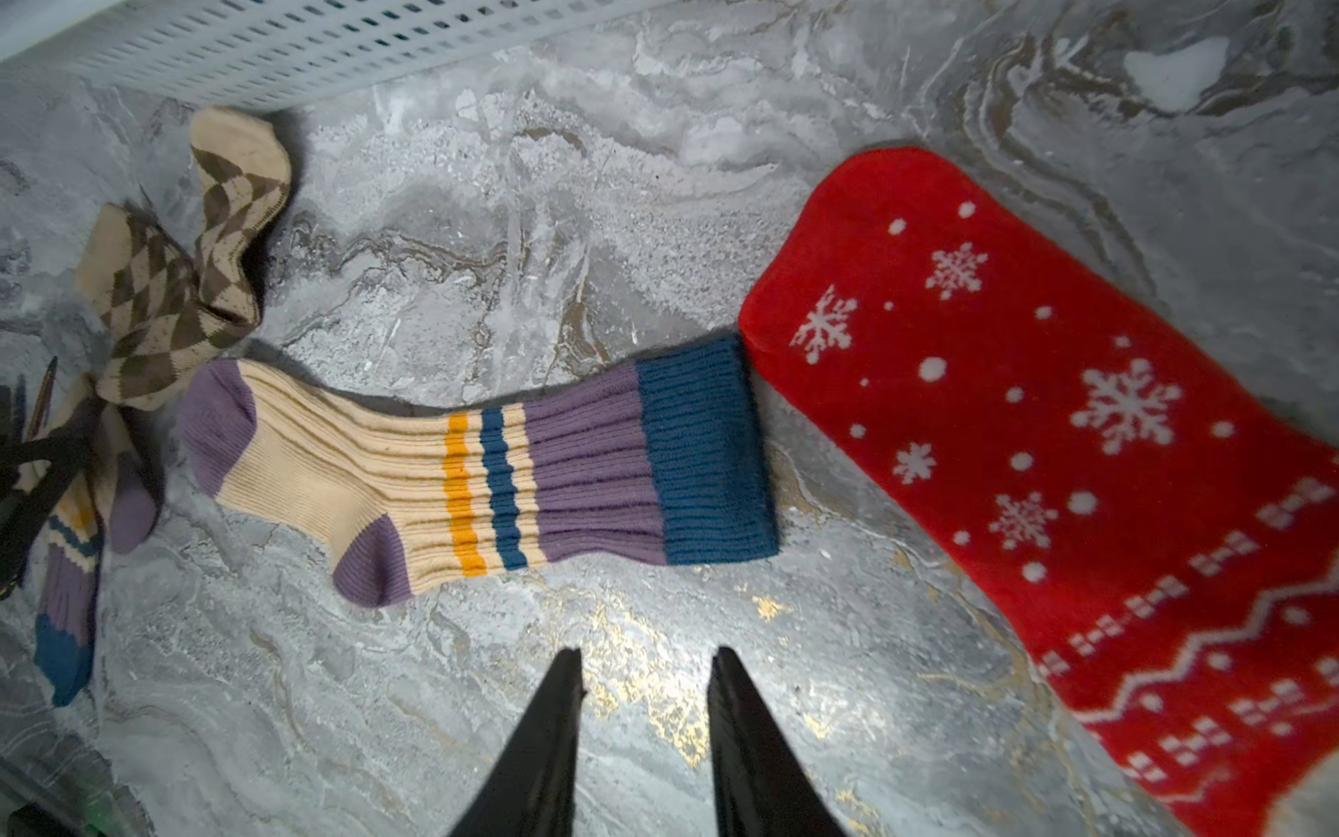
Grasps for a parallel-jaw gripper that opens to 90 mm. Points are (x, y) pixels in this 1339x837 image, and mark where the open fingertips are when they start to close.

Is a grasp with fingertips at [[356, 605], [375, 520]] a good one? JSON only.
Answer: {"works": false, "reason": "slips"}

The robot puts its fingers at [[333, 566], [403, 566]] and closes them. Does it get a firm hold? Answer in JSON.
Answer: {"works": true}

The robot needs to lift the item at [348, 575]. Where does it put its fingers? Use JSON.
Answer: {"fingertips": [[322, 554], [419, 580]]}

